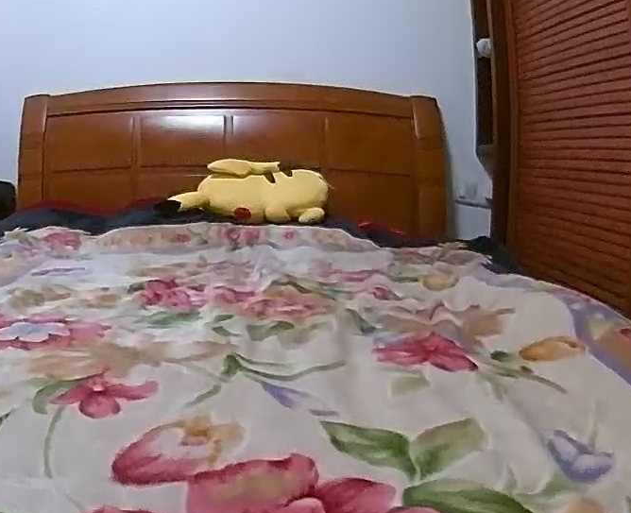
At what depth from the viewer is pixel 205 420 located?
289mm

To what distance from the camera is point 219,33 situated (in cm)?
183.9

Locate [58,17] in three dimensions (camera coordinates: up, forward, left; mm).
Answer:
(858, 1807, 783)

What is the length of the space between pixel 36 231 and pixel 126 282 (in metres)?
0.795

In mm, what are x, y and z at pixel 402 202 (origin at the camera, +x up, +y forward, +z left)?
(164, 1763, -260)

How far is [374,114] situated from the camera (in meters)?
1.807

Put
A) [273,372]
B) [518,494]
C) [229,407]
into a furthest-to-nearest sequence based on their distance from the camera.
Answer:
[273,372]
[229,407]
[518,494]

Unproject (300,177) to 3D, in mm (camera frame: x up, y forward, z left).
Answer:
(211, 1604, 32)

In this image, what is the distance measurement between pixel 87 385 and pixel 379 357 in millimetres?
201

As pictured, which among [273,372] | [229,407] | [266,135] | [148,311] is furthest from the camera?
[266,135]

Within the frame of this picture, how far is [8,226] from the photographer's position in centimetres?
148.4

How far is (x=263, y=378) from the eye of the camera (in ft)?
1.204

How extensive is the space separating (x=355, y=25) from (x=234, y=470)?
1837 mm

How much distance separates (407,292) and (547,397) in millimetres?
357

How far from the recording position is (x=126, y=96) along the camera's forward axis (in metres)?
1.789

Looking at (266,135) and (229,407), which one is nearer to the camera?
(229,407)

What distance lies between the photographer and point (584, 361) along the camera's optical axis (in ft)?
1.382

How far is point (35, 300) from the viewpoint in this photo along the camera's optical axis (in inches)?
24.32

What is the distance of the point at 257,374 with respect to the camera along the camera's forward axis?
37.8 cm

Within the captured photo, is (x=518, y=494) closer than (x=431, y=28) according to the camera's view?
Yes

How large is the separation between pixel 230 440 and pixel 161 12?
1847mm

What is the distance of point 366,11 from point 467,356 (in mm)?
1667

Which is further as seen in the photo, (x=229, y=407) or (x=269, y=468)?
(x=229, y=407)
